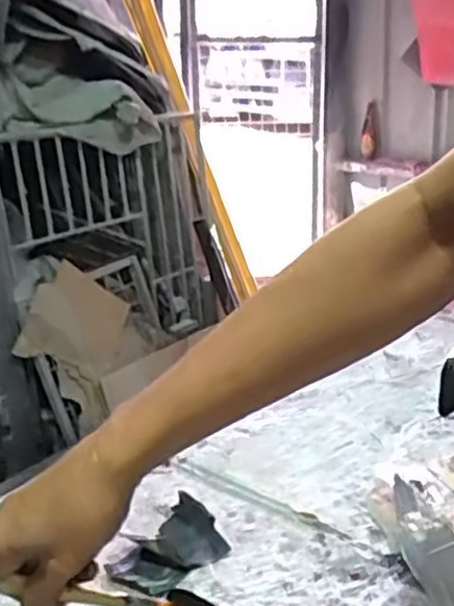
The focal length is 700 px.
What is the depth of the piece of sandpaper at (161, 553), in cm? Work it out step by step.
Opposite edges: (110, 580), (207, 509)
Real size ~ 12.6 cm
Size in the image = sqrt((207 - 110)**2 + (580 - 509)**2) = 120 px
Distance from the camera = focal length * real size / size in the image = 700 * 12.6 / 120 = 73.5 cm
